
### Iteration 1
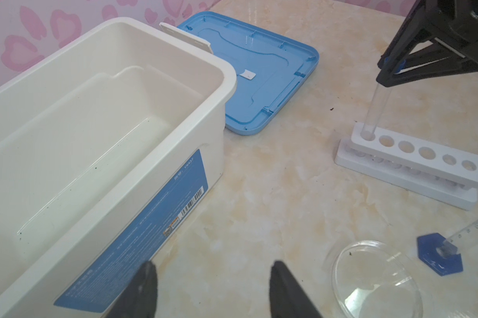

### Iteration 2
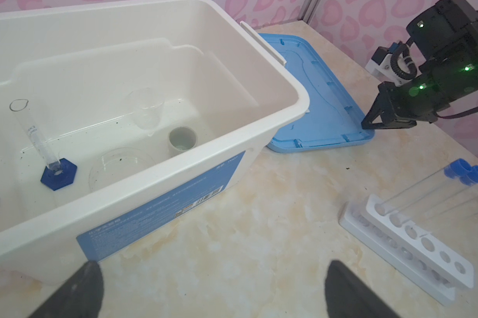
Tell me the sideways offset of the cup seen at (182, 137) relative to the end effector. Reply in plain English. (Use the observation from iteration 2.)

4.0 centimetres to the left.

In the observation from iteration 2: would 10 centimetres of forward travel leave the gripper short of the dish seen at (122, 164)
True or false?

true

